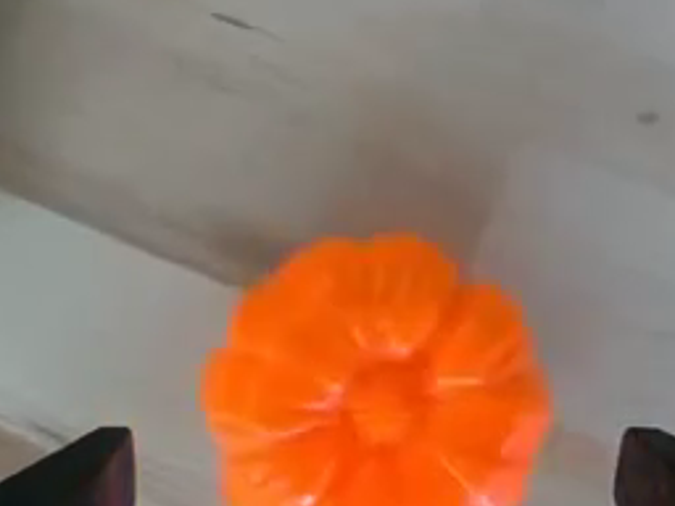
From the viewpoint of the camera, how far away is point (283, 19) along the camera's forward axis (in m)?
0.150

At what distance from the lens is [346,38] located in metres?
0.149

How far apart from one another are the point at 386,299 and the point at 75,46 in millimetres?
75

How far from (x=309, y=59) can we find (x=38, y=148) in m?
0.052

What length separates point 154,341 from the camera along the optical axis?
15.6cm

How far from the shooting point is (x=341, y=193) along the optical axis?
0.495 ft

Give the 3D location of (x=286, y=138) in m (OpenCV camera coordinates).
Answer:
(-0.009, -0.020, 0.151)

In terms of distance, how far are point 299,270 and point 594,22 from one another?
65mm

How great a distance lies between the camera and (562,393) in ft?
0.490

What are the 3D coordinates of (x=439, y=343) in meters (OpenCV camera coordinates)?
(0.015, 0.013, 0.125)

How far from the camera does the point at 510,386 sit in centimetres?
12.5

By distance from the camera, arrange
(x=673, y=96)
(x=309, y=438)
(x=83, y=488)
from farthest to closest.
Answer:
(x=673, y=96) → (x=309, y=438) → (x=83, y=488)

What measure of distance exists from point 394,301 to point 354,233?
28 mm

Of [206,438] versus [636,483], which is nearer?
[636,483]

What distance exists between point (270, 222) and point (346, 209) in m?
0.014

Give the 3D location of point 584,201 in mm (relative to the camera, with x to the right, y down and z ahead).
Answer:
(42, -9, 147)

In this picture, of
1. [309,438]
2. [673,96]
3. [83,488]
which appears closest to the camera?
[83,488]

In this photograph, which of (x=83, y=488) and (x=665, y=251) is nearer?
(x=83, y=488)

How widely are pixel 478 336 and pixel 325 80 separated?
0.054 m

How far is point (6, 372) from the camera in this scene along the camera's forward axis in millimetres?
159

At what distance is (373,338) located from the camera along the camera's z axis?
124 mm

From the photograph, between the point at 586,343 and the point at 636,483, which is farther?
the point at 586,343

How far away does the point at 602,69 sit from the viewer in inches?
5.74
